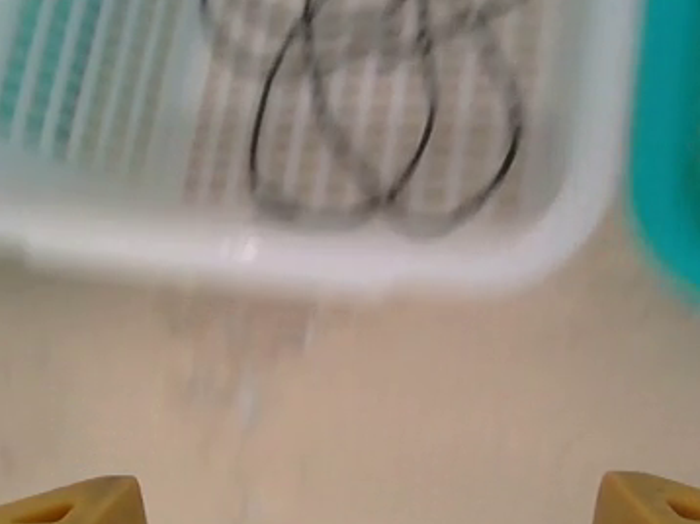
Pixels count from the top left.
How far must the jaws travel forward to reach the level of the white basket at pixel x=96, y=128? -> 0.273 m
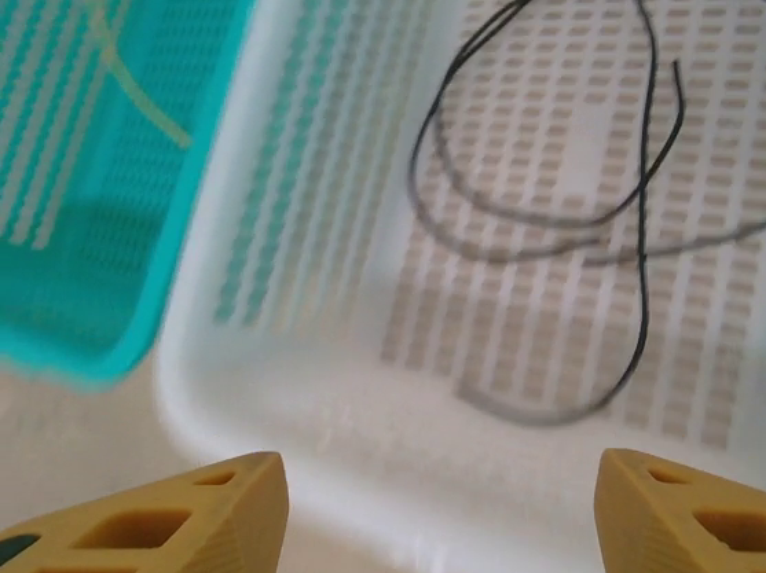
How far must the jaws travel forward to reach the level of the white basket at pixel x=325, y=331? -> 0.165 m
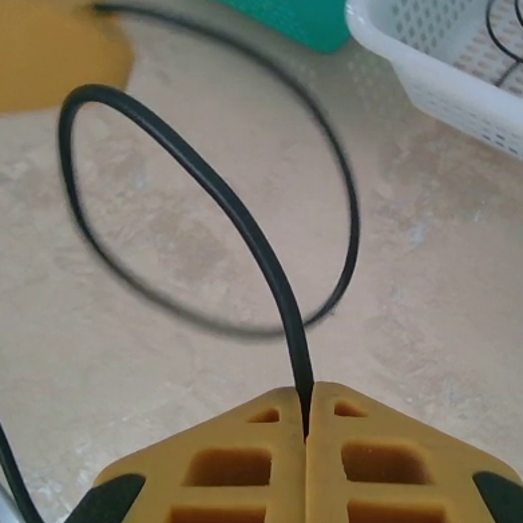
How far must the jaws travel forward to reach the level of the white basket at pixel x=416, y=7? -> 0.329 m
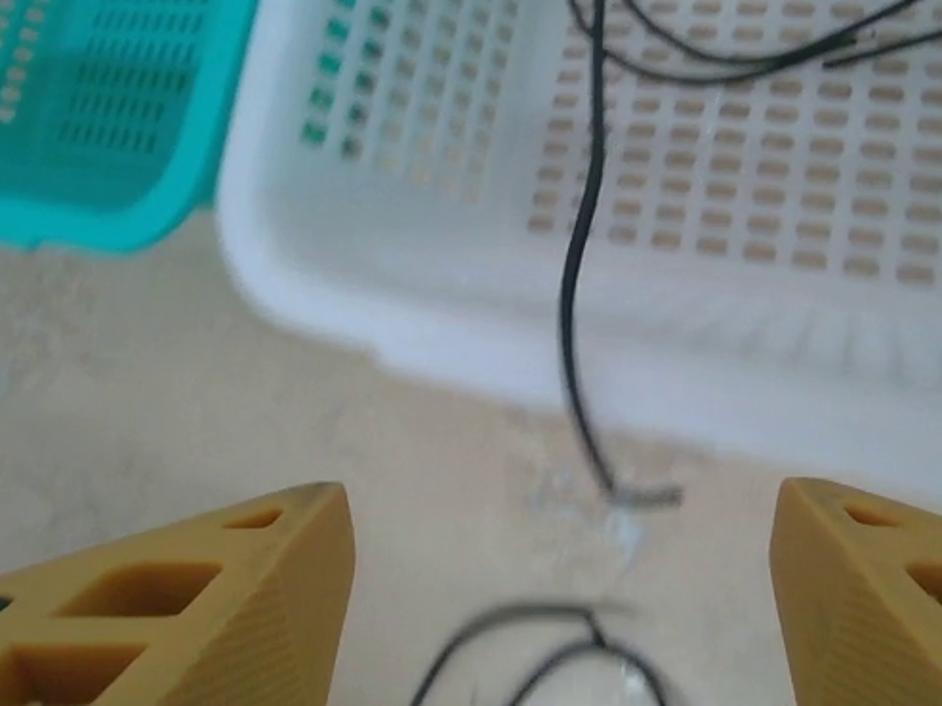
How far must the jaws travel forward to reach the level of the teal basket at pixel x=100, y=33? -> 0.321 m
